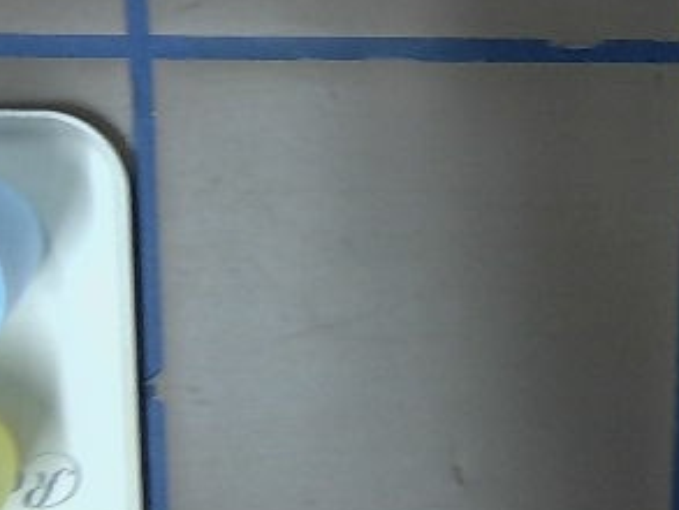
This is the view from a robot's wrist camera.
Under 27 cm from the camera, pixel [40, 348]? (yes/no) no
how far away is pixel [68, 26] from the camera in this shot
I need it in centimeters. about 45.2 cm
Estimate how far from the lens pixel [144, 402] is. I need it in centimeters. about 50.0 cm
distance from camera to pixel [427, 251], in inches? about 18.7 in
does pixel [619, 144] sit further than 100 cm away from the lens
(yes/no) no
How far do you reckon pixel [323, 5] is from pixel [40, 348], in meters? about 0.195 m
